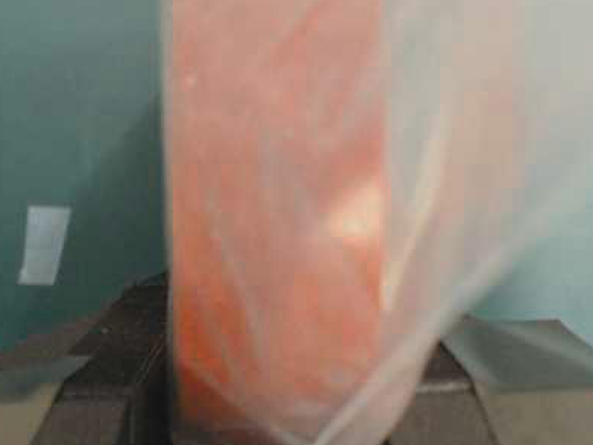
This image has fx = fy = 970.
How much distance lies between the spot at <44, 196> and the spot at <3, 111>, point to point? In cm, please. Return JSON.

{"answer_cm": 1.5}

How much distance lies between the spot at <11, 290> and the spot at <25, 149>, point to point? In cm, please. Return JSON.

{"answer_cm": 2.2}

Is the spot at <3, 111> more distant from the camera than 37 cm? Return JSON.

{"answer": false}

